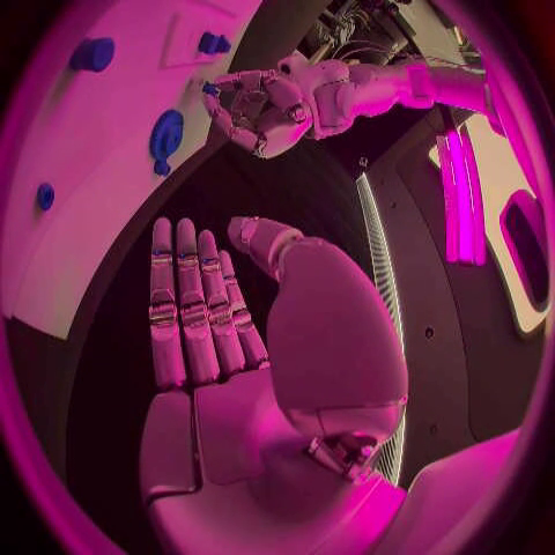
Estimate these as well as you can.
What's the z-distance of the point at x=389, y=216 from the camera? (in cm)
169.3 cm
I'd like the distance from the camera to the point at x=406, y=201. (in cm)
143.5 cm
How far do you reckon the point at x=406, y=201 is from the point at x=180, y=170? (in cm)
224.9 cm
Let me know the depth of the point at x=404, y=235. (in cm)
141.6 cm
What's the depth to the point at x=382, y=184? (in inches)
74.8 in
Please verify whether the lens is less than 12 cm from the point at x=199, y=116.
no
